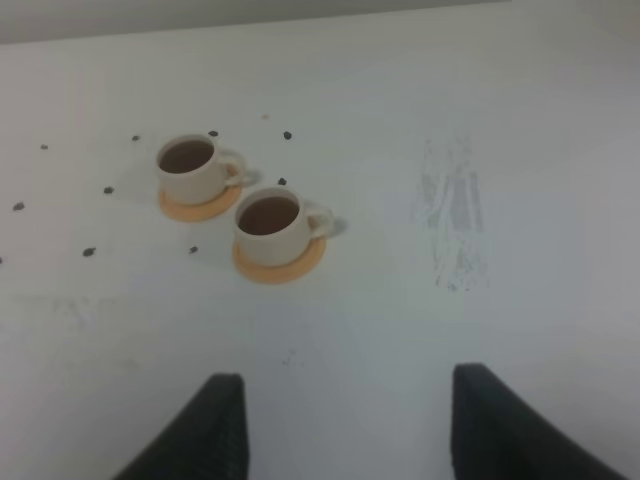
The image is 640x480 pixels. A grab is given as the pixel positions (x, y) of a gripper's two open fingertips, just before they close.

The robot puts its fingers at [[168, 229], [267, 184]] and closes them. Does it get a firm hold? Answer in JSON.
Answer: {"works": false, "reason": "slips"}

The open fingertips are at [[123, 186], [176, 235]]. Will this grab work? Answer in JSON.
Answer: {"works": false, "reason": "misses"}

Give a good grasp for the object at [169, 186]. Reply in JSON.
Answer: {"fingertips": [[153, 196], [248, 156]]}

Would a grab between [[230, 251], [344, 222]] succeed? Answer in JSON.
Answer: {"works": true}

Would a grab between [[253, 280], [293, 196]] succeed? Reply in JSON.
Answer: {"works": true}

